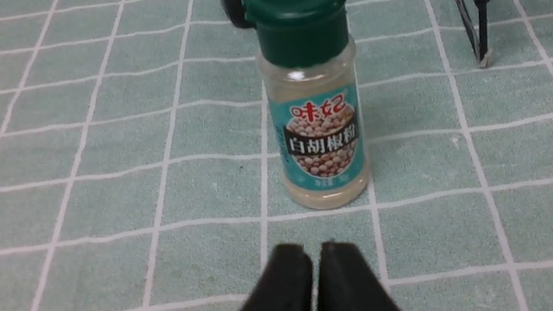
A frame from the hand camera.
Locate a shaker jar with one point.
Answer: (316,89)
